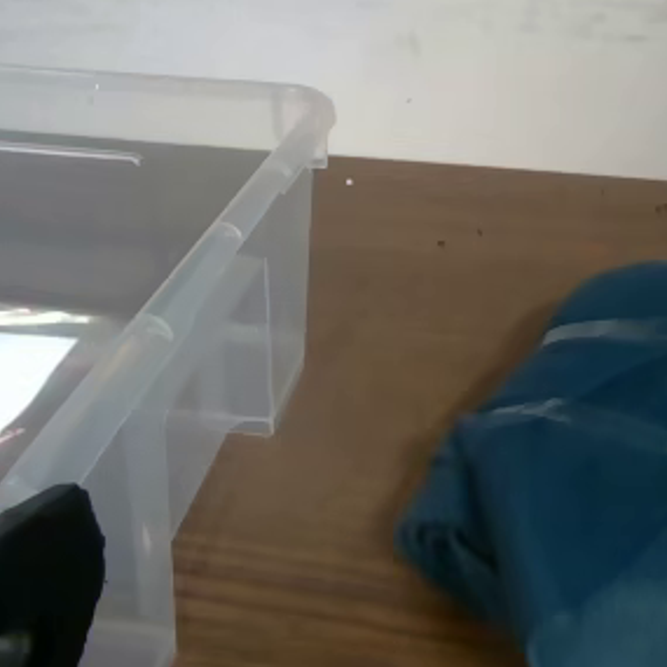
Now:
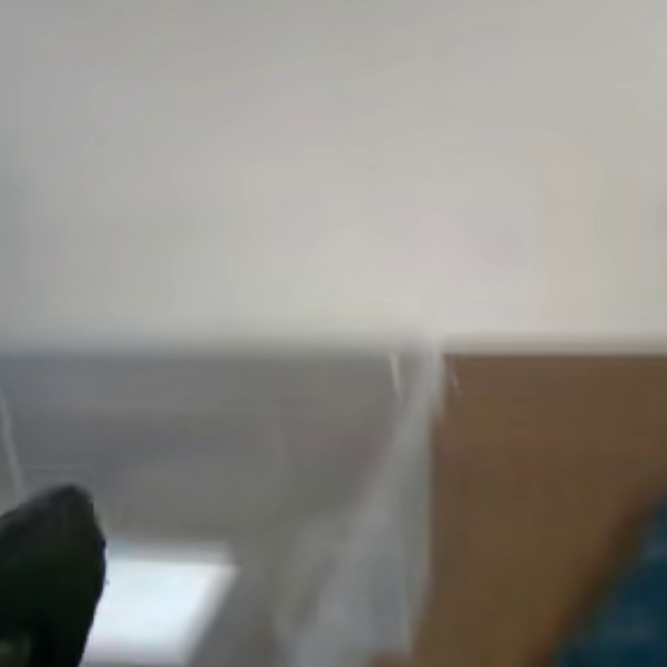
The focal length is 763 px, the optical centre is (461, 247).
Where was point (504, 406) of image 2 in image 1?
[403, 209]
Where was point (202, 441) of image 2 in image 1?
[38, 197]
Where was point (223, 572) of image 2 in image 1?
[61, 348]
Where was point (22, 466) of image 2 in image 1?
out of view
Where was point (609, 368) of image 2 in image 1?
[520, 182]
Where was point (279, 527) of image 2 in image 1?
[132, 306]
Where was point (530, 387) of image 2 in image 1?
[433, 193]
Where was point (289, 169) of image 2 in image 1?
out of view
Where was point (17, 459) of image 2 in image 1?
out of view
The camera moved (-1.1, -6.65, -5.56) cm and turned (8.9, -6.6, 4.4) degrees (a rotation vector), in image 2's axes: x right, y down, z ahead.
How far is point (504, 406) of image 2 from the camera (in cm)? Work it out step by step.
In image 1: (403, 209)
Lens distortion: small
With the camera's turn undone = (403, 209) rotated by (-8.9, 6.6, -4.4) degrees = (493, 329)
Shift in y = 329 − 406 = -77 px
Pixels from centre = 329 − 247 = 82 px
Depth = (focal length × move down − pixels from centre × move ahead) / shift = (763 × (-6.65) − 82 × (-5.56)) / (-77) = (-5073.95 − (-455.92)) / (-77) = -4618.03 / (-77) = 60.0 cm
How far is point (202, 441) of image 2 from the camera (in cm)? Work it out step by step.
In image 1: (38, 197)
Lens distortion: small
With the camera's turn undone = (38, 197) rotated by (-8.9, 6.6, -4.4) degrees = (147, 343)
Shift in y = 343 − 441 = -98 px
Pixels from centre = 343 − 247 = 96 px
Depth = (focal length × move down − pixels from centre × move ahead) / shift = (763 × (-6.65) − 96 × (-5.56)) / (-98) = (-5073.95 − (-533.76)) / (-98) = -4540.19 / (-98) = 46.3 cm
